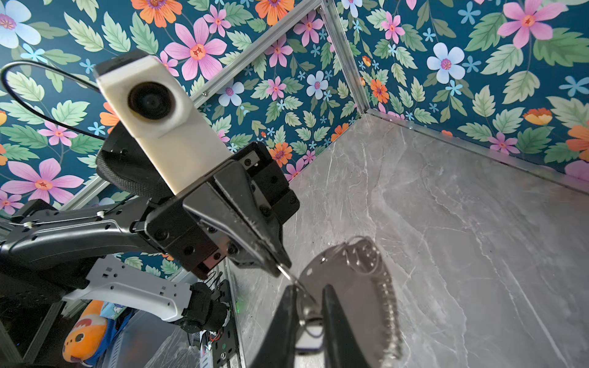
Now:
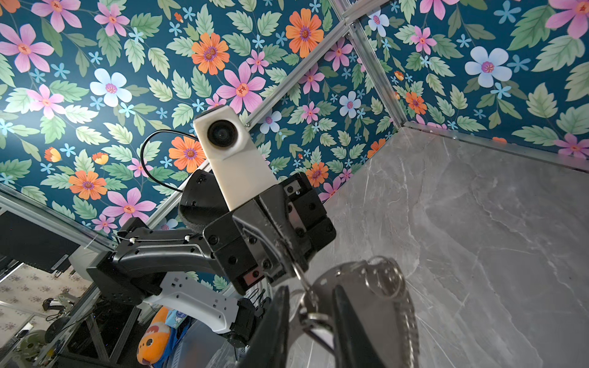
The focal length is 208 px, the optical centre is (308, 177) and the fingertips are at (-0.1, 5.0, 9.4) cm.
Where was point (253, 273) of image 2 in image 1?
[214, 256]
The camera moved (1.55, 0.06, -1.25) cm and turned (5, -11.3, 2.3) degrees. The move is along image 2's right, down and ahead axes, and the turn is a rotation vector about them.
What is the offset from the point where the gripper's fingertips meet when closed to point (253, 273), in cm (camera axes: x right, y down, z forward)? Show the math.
Match in image 1: (214, 256)
Lens distortion: small
With the camera's turn undone = (214, 256) rotated by (-5, 11.3, -2.3) degrees = (261, 274)
Shift in x = 261 - 253 = 8 px, too small to triangulate
Estimated depth ~ 18.5 cm
Right of the camera ~ -4.9 cm
Down from the camera ~ 8.0 cm
From the fingertips = (right, down, depth) - fingertips = (-4.9, 8.0, 18.5) - (-0.1, 5.0, 9.4) = (-4.8, 3.0, 9.1) cm
If I closed now, would that point be between the fingertips? no
